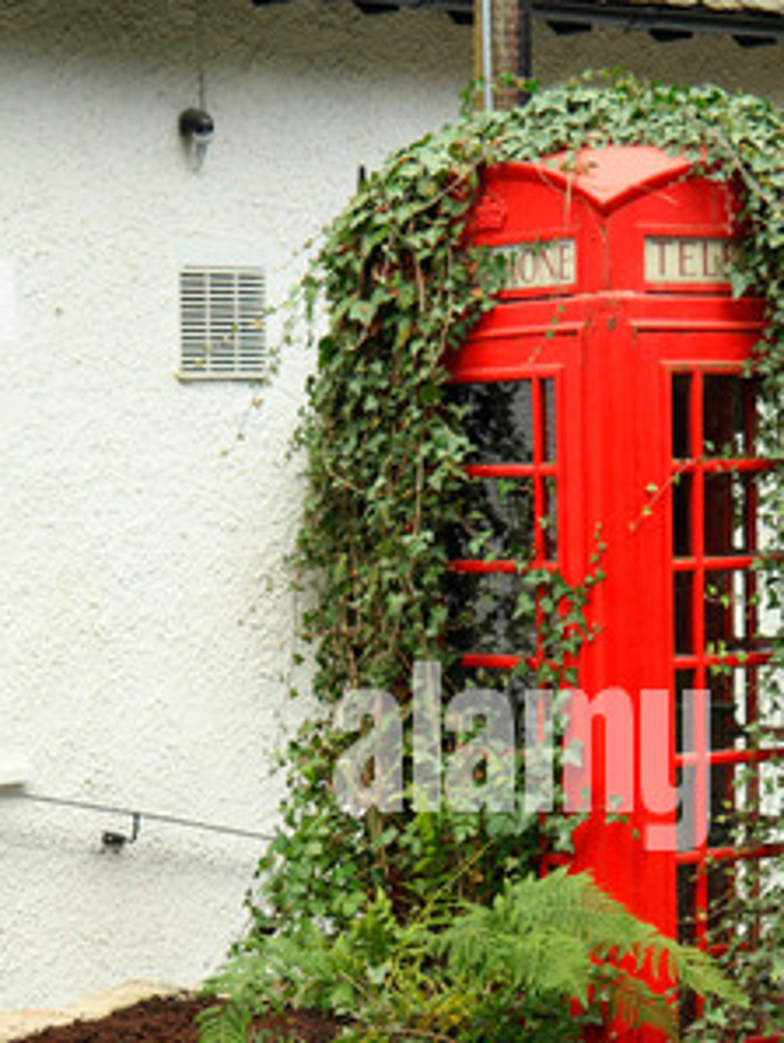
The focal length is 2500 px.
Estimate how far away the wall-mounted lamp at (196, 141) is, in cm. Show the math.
Opposite edges: (196, 106), (196, 168)
Physical span ≈ 21.4 cm
Span in pixels = 168 − 106 = 62 px
Depth = focal length × physical span / span in pixels = 2500 × 21.4 / 62 = 862.9 cm
